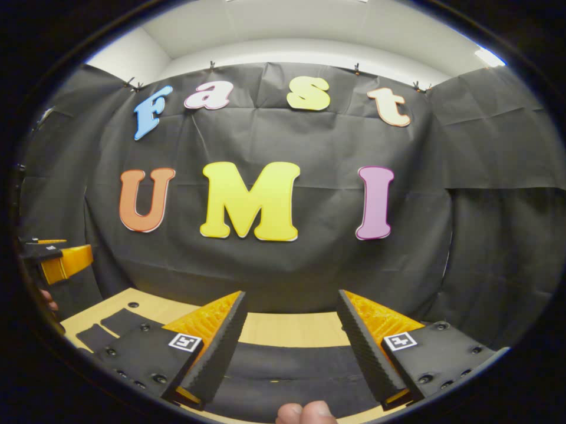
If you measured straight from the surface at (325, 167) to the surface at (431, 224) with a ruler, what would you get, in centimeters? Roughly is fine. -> 58 centimeters
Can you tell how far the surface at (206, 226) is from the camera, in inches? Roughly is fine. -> 25 inches
